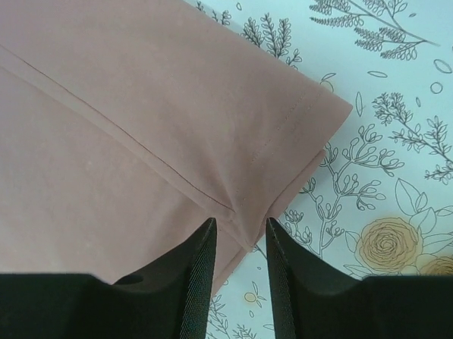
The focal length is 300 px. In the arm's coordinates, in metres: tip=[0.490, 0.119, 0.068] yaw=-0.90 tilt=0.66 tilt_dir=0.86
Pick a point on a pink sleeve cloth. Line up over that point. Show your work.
Pink sleeve cloth: at (149, 123)
Going straight down, the gripper lands at: (249, 204)
Gap right in the picture: about -0.067 m
Gap up in the picture: about 0.048 m
Picture right, in the arm's axes = (cos(yaw), sin(yaw)) = (cos(-0.90), sin(-0.90)) = (0.622, -0.783)
Picture up, in the arm's axes = (-sin(yaw), cos(yaw)) = (0.783, 0.622)
Move = gap right * picture right + gap up * picture up = -0.067 * (0.622, -0.783) + 0.048 * (0.783, 0.622) = (-0.004, 0.082) m
Target = tip + move = (0.490, 0.119) + (-0.004, 0.082) = (0.486, 0.201) m
Distance to move = sqrt((-0.004)^2 + 0.082^2) = 0.082 m
Already lined up (within 0.02 m)? 0.082 >= 0.02, so no
